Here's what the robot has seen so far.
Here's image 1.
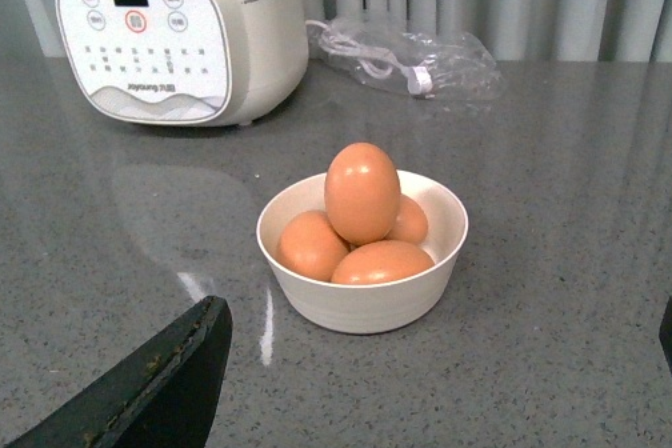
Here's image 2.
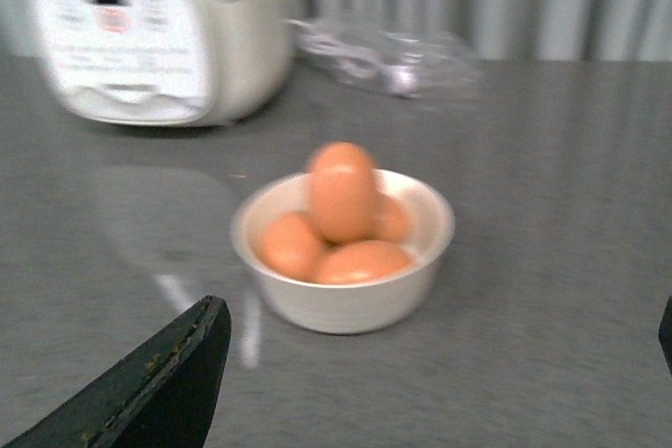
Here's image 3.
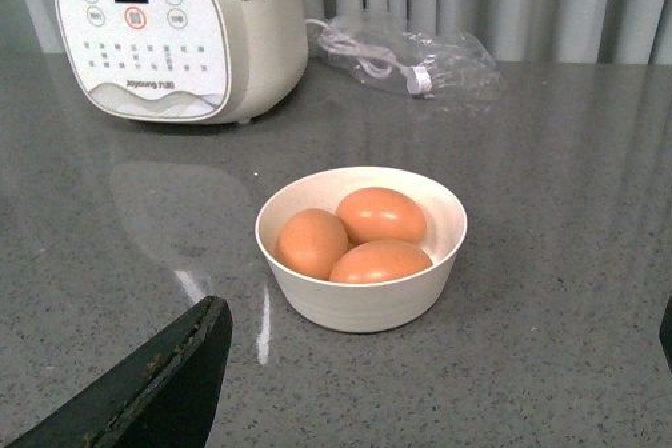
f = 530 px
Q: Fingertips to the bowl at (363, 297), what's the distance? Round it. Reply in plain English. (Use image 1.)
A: The gap from the gripper tips to the bowl at (363, 297) is around 0.17 m.
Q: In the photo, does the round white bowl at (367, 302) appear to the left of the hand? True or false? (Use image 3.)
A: true
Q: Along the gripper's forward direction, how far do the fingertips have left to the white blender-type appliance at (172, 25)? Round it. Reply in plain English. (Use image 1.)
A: Ignoring sideways offset, the white blender-type appliance at (172, 25) is ahead of the fingertips along the approach axis by 0.38 m.
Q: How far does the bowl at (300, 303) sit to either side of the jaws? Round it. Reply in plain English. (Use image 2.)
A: The sideways correction needed to align the end effector with the bowl at (300, 303) is 0.06 m left.
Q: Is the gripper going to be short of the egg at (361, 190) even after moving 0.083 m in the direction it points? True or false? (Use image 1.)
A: true
